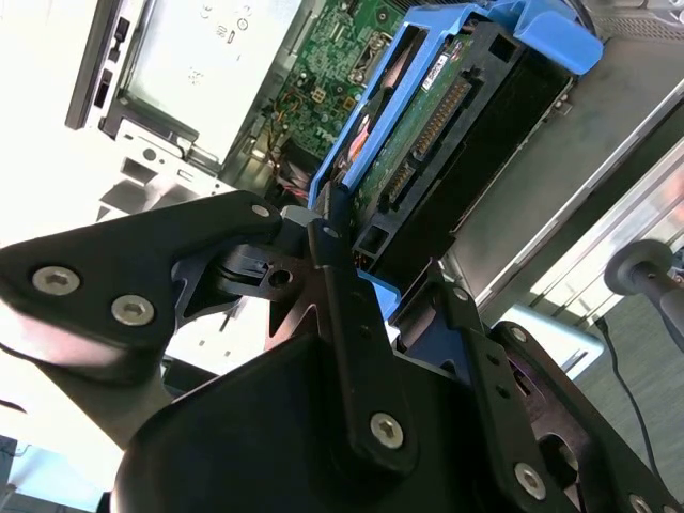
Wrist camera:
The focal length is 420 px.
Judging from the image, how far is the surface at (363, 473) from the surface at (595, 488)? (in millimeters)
56 millimeters
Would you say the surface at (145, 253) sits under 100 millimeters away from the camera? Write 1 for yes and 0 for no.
1
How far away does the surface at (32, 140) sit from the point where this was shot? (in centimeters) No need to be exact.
46 centimeters
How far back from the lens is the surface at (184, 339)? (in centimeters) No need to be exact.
60 centimeters
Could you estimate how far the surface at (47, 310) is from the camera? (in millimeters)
62 millimeters
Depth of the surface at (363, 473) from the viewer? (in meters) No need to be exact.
0.06 meters
